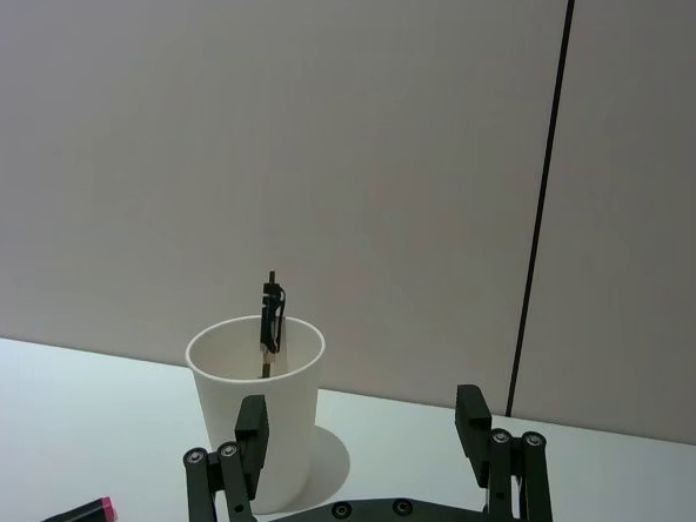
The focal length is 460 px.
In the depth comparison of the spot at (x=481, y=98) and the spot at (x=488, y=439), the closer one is the spot at (x=488, y=439).
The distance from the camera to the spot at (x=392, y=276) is 0.391 m.
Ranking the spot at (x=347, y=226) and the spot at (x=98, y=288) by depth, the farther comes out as the spot at (x=98, y=288).
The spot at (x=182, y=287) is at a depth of 0.446 m.
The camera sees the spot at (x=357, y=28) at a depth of 0.327 m.
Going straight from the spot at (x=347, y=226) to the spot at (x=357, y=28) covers 0.147 m.
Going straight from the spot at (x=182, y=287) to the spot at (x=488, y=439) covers 0.368 m.
